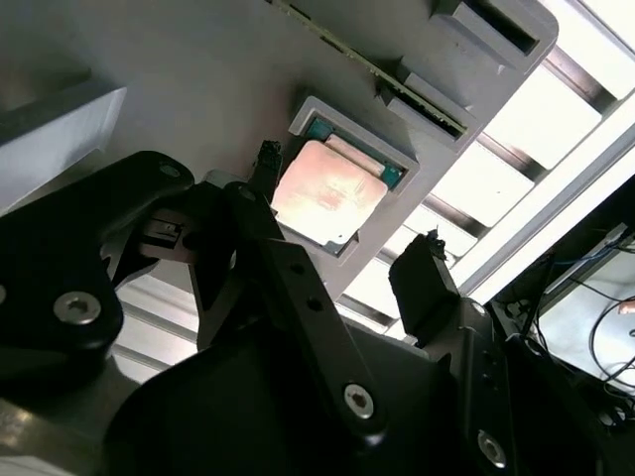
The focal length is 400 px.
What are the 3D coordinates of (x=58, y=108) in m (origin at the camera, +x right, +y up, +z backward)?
(-0.089, 0.044, -0.134)

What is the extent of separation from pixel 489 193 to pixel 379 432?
16.7 centimetres

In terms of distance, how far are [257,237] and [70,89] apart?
0.109 meters

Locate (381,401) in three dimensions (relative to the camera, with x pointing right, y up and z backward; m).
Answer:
(0.011, -0.028, -0.066)

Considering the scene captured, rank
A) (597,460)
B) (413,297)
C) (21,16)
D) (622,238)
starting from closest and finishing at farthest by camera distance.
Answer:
1. (597,460)
2. (413,297)
3. (21,16)
4. (622,238)

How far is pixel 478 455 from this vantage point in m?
0.063

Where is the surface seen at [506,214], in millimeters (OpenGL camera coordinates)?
(100, 11, -206)

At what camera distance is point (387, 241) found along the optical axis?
206 mm

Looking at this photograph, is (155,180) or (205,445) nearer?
(205,445)

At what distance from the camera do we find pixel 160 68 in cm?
16.3

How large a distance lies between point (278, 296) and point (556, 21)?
155 millimetres

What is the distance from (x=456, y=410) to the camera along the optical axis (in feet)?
0.241

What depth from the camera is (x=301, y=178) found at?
0.172 m

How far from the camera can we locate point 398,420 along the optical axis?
0.069m

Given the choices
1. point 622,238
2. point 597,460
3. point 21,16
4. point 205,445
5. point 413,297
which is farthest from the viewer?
point 622,238

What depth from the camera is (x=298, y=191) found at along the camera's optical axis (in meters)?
0.176

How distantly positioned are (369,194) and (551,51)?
0.315 ft

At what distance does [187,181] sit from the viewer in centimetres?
10.4

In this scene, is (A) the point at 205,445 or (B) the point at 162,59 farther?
(B) the point at 162,59

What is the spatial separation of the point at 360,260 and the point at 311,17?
11.9cm

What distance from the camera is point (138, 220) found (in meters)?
0.090

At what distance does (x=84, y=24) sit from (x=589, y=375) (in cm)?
175.2
